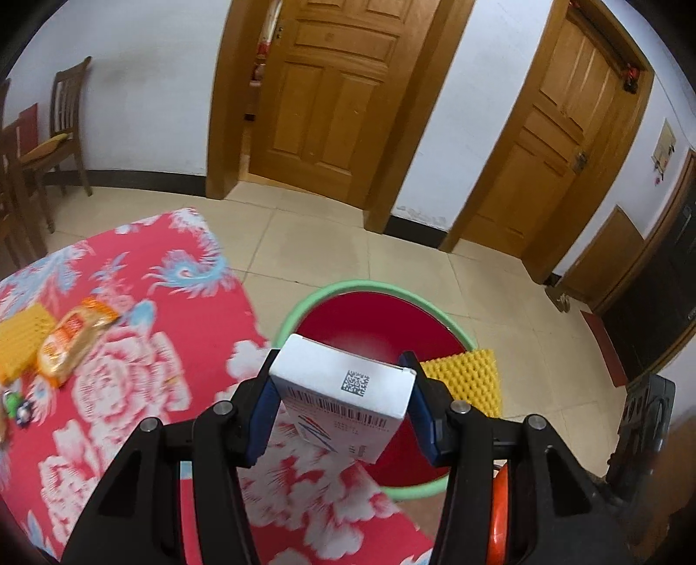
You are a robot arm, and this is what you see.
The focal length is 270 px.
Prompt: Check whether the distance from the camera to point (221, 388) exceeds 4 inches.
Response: yes

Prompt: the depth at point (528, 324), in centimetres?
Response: 125.1 centimetres

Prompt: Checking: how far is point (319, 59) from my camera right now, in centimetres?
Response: 99.3 centimetres

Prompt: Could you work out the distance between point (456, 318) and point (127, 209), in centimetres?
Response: 177.1 centimetres

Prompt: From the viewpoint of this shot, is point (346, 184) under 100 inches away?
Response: yes

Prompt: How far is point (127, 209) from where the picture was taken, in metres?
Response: 1.043 metres

